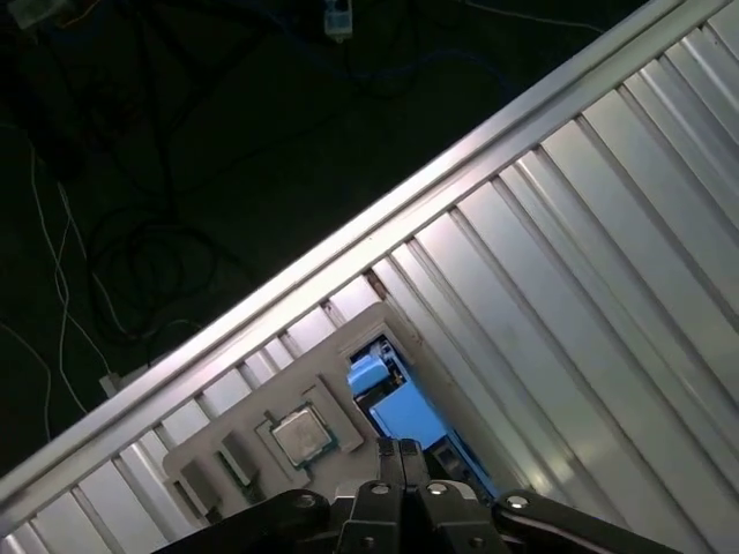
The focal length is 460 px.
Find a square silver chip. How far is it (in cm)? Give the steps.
Pixel: (301, 435)
Edge pixels: (288, 415), (315, 455)
Span in the image = √((315 - 288)² + (455 - 415)²) = 48 px
Real span ≈ 3.4 cm
Depth = focal length · real span / span in the image = 460 · 3.4 / 48 = 32.6 cm
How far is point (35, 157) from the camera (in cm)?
121.8
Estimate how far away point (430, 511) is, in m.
0.103
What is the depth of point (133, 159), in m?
1.201
